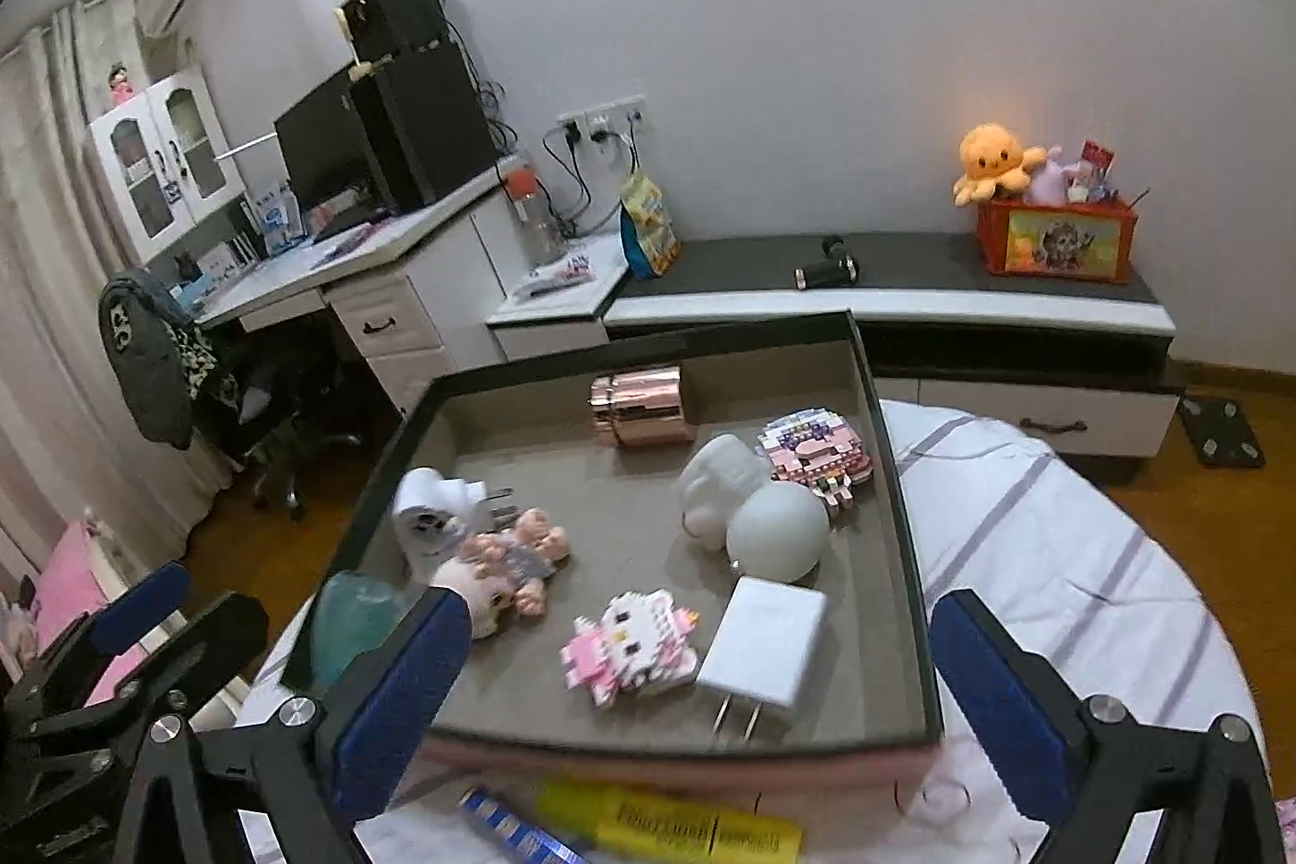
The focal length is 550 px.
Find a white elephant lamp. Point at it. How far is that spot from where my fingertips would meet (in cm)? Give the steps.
Where the fingertips would meet: pixel (701, 590), depth ≈ 12.9 cm
White elephant lamp: pixel (762, 510), depth ≈ 22.5 cm
Ahead = object depth - fingertip depth = 22.5 - 12.9 = 9.6 cm
Right of the fingertips ≈ 2.6 cm
Down from the fingertips ≈ -0.7 cm
Distance = sqrt(ahead^2 + right^2 + down^2) = sqrt(9.6^2 + 2.6^2 + (-0.7)^2) = 10.0 cm
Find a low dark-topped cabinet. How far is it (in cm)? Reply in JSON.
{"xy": [887, 273], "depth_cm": 101.8}
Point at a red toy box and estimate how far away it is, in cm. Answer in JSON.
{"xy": [1057, 238], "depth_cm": 85.0}
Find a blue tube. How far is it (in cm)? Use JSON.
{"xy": [539, 845], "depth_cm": 16.0}
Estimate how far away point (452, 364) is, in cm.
111.6
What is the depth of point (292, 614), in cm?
123.4
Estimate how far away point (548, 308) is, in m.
1.152
